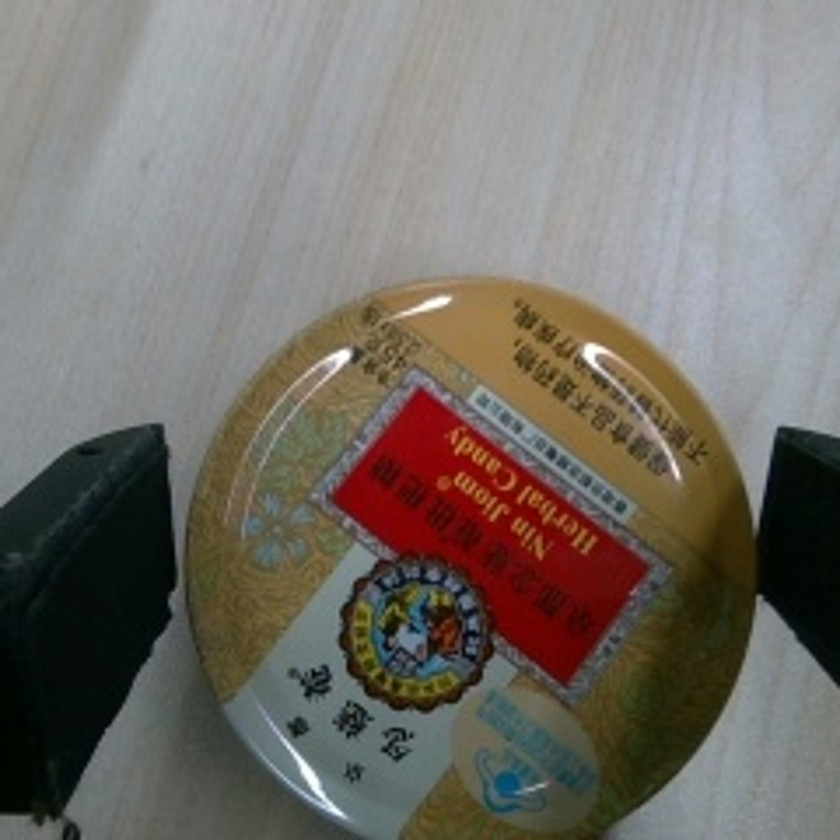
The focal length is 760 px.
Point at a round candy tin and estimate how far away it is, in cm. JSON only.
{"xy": [474, 540], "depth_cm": 9.4}
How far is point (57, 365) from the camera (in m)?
0.117
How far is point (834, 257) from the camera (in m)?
0.125
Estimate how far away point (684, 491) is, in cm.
9.5
